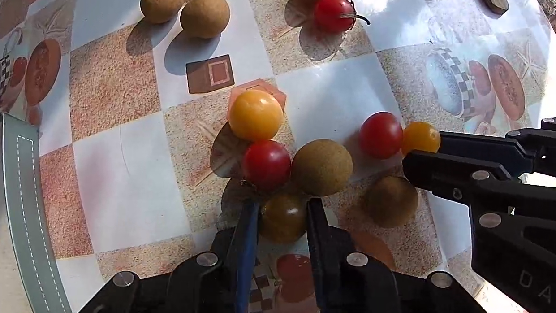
Input: In the picture, is moving to the small red tomato at x=381, y=131 from the centre a move away from or towards the right edge? Answer in JSON.
Output: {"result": "towards"}
Input: Which way should I push the small red tomato at x=381, y=131 to get it closer to the yellow tomato at x=256, y=113: right or left, from the camera's view? Answer in JSON.
Output: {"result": "left"}
